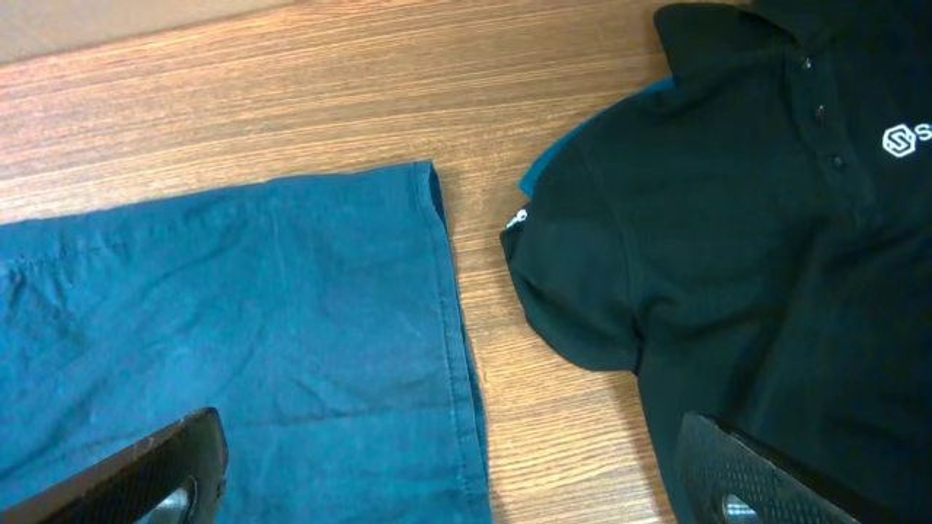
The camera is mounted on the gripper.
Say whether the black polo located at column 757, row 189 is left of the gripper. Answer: No
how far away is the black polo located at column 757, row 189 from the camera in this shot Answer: Approx. 312 mm
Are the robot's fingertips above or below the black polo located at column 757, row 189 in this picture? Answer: Below
